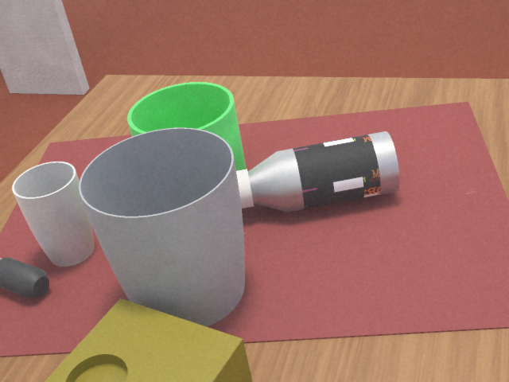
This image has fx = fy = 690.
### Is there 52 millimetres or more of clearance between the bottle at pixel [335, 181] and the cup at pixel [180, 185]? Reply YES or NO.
NO.

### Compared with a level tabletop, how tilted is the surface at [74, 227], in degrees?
Approximately 86°.

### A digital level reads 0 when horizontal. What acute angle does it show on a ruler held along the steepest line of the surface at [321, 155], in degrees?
Approximately 19°.

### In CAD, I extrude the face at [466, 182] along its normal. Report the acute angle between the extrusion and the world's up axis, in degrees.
Approximately 0°.

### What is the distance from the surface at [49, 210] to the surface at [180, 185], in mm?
Approximately 97 millimetres.

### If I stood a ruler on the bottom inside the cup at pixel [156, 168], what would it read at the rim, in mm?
Approximately 99 millimetres.

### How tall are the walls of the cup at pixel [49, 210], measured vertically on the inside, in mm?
Approximately 63 millimetres.

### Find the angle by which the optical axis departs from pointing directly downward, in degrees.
Approximately 55°.

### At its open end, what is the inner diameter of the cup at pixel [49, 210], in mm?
Approximately 45 millimetres.

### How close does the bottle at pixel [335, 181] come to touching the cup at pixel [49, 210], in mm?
Approximately 114 millimetres.

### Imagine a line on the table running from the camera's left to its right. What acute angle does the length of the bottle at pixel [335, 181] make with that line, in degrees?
Approximately 7°.

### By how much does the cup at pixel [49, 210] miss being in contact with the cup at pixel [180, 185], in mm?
Approximately 45 millimetres.

